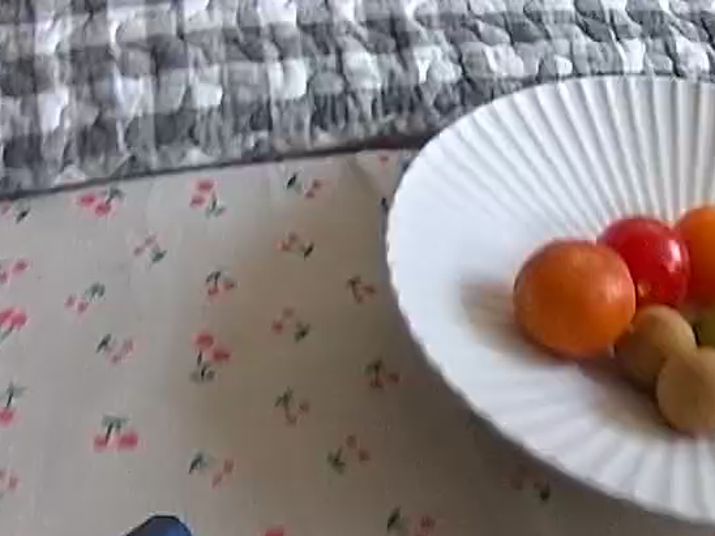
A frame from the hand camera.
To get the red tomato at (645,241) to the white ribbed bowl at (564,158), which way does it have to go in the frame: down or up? up
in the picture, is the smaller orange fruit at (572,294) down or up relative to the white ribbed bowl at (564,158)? down
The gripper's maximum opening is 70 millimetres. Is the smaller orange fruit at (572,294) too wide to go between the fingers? no
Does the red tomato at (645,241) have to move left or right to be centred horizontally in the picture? left
